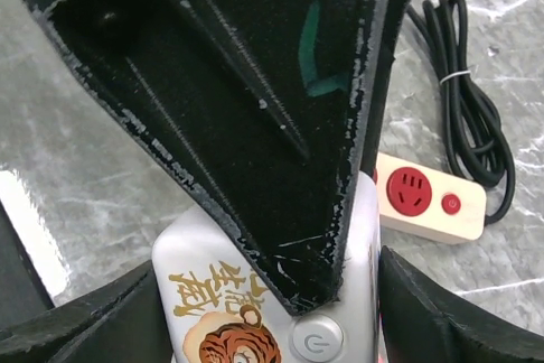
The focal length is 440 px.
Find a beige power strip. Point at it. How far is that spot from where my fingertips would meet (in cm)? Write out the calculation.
Where the fingertips would meet: at (279, 258), depth ≈ 14.9 cm
Beige power strip: at (427, 203), depth ≈ 32.2 cm
Ahead = object depth − fingertip depth = 32.2 − 14.9 = 17.3 cm
Right of the fingertips ≈ 10.2 cm
Down from the fingertips ≈ -1.9 cm
Distance = √(ahead² + right² + down²) = √(17.3² + 10.2² + (-1.9)²) = 20.2 cm
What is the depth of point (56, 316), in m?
0.089
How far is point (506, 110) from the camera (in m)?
0.400
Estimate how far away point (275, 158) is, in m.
0.088
